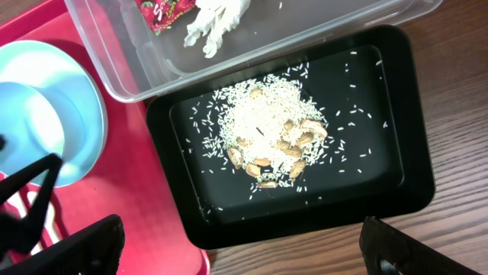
1. If the robot picked up the plate located at (80, 99), would it need to carry it left or right to reach the black tray located at (396, 168)?
Right
2. Is the black tray located at (396, 168) broader than 6 inches?
Yes
3. Judging by the image, which way, down or up, should the plate located at (80, 99) go to reach the black tray located at (396, 168)?
Down
4. Starting from the black tray located at (396, 168), which way in the image do you go to reach the light blue bowl located at (27, 121): up or down?
Up
